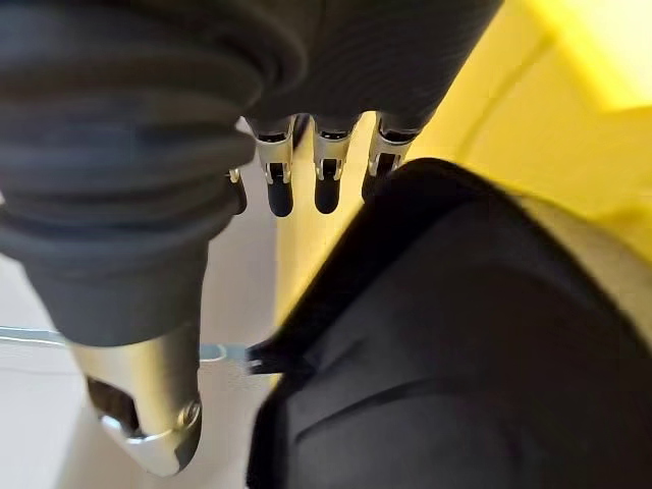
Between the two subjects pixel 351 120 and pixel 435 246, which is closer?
pixel 351 120

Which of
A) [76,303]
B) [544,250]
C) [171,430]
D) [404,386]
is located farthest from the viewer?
[404,386]

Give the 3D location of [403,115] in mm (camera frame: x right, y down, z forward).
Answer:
(27, -42, 94)

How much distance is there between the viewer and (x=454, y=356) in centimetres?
14.3

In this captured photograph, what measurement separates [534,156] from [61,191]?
211 millimetres

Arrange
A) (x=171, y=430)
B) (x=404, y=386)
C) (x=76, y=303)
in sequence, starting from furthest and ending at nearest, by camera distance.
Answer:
1. (x=404, y=386)
2. (x=171, y=430)
3. (x=76, y=303)

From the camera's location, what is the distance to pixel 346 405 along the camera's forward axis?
19.2 centimetres

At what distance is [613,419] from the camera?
100mm

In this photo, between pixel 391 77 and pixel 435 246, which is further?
pixel 435 246

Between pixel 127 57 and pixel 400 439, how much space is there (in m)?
0.17

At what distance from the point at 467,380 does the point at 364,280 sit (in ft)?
0.28

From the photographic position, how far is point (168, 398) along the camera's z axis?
86mm

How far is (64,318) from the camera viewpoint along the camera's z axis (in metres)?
0.07

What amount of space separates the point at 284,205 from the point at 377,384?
0.11 m

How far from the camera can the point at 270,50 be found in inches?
2.07

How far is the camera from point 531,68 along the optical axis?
0.590ft

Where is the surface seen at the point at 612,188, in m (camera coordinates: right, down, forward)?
(0.133, -0.031, 0.141)

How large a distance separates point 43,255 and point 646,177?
201mm

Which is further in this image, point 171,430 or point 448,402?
point 448,402

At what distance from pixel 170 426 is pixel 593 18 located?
24.5 cm

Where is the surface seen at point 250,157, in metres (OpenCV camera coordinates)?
(-0.012, -0.020, 0.064)

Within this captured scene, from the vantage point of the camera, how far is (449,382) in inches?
5.64

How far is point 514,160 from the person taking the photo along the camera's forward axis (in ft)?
0.61
